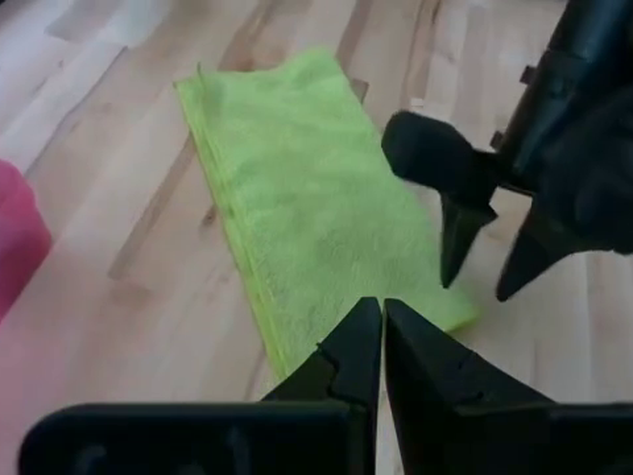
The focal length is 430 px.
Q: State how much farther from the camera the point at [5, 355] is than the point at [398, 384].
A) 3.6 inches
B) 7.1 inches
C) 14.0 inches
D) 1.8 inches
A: B)
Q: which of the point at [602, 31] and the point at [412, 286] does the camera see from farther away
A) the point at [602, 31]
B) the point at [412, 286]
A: B)
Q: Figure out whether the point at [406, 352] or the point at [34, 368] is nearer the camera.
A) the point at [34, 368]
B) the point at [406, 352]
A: B)
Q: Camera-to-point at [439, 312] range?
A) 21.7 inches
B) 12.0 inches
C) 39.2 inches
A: B)
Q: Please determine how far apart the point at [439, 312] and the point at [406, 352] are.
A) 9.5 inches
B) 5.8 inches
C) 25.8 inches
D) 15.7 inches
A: A)
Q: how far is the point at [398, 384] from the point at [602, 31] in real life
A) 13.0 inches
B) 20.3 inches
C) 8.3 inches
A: C)
